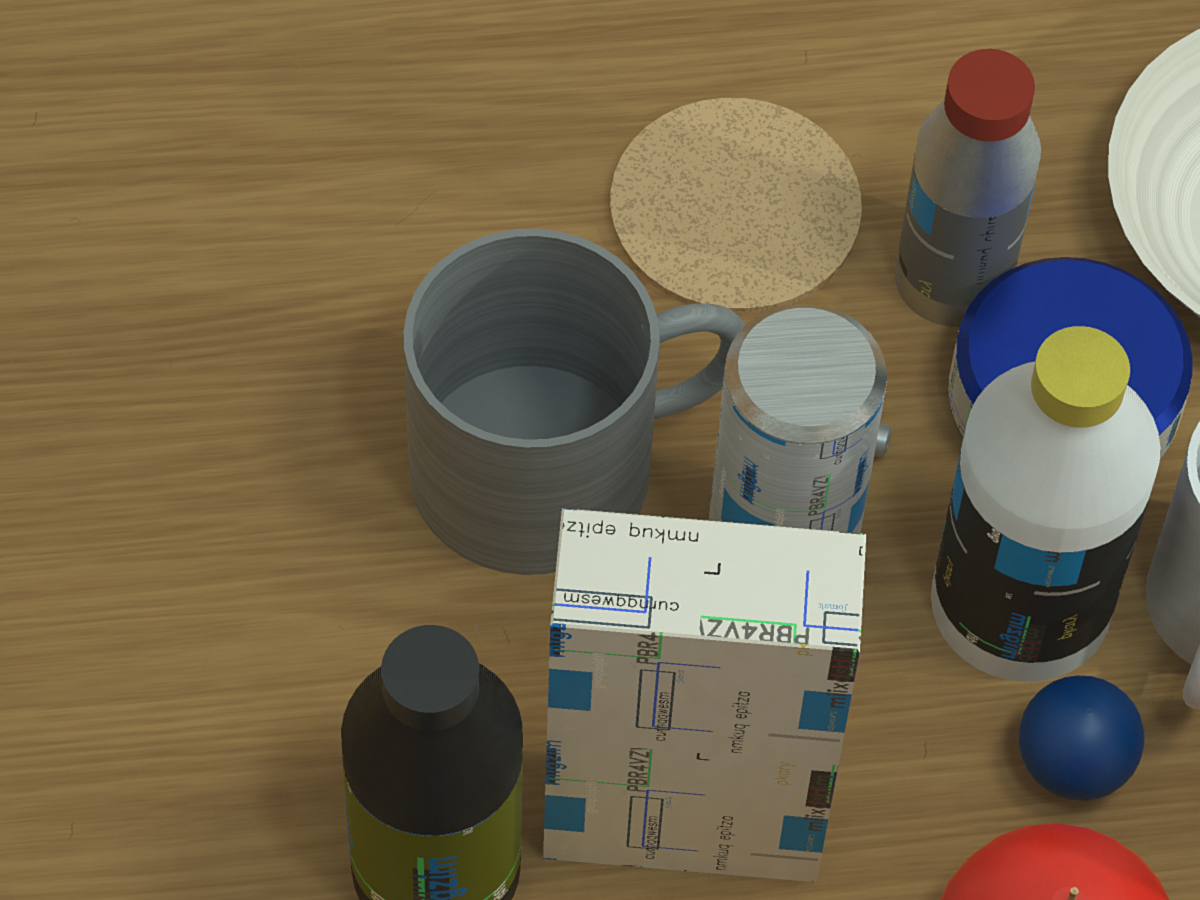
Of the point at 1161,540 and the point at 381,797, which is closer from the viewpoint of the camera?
the point at 381,797

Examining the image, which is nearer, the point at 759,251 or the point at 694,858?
the point at 694,858

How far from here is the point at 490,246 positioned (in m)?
1.319

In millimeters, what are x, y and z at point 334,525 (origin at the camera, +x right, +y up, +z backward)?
(-95, -27, -1364)

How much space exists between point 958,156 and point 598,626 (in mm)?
268

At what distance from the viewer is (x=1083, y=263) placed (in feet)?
4.545

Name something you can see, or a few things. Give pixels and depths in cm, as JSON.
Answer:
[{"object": "coaster", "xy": [735, 205], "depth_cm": 143.1}, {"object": "box", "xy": [698, 692], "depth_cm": 118.1}]

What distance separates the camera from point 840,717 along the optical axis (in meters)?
1.188

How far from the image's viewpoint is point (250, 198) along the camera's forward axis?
1432mm

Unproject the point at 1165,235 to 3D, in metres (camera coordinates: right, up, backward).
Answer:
(0.210, 0.080, -1.420)

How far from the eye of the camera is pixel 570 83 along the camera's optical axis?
146.2cm

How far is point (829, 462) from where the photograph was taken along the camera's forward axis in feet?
4.099

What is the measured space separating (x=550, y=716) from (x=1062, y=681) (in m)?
0.199

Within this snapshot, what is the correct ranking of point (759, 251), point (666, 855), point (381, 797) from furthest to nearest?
point (759, 251)
point (666, 855)
point (381, 797)

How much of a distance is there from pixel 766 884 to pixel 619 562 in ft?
0.613

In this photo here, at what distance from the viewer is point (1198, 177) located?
1.442 meters

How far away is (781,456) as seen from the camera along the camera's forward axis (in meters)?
1.246

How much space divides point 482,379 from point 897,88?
0.207 m
